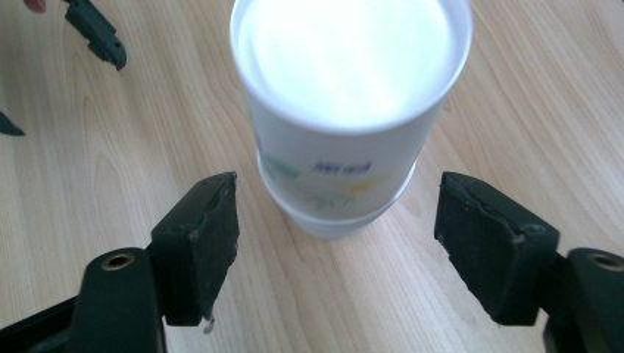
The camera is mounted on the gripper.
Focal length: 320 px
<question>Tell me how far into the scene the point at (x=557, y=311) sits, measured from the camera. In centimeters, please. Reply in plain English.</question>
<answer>The range from the camera to the point at (x=557, y=311) is 6.6 cm.</answer>
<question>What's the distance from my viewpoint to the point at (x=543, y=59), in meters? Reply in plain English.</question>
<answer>The estimated depth of the point at (x=543, y=59) from the camera is 0.272 m.</answer>
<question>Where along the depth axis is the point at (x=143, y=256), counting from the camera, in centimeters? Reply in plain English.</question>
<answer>Seen from the camera, the point at (x=143, y=256) lies at a depth of 6.7 cm.</answer>
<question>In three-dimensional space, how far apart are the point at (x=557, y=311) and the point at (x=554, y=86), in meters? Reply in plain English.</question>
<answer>Going straight from the point at (x=557, y=311) to the point at (x=554, y=86) covers 0.272 m.</answer>
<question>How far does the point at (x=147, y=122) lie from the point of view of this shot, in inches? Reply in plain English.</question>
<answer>Looking through the camera, the point at (x=147, y=122) is about 10.8 in away.</answer>
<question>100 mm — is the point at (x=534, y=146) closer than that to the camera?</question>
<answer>no</answer>
